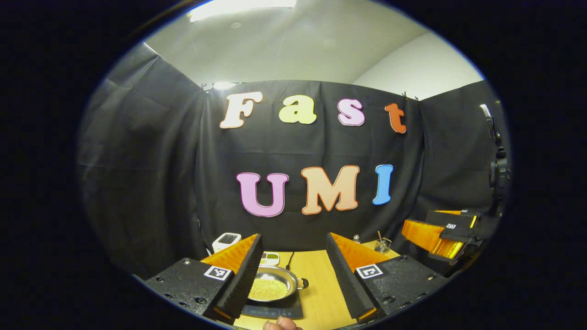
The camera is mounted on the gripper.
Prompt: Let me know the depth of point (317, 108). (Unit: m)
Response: 0.820 meters

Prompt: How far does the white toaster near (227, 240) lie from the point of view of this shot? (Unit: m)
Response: 0.659 meters

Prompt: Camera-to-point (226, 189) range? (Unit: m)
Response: 0.800 meters

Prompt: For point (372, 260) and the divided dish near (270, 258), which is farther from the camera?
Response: The divided dish near (270, 258)

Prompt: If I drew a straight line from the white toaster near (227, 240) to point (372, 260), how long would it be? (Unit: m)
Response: 0.821 meters

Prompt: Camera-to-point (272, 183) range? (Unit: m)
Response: 0.792 meters

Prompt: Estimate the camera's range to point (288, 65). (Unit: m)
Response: 1.235 meters

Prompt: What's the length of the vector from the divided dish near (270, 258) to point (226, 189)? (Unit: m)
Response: 0.536 meters

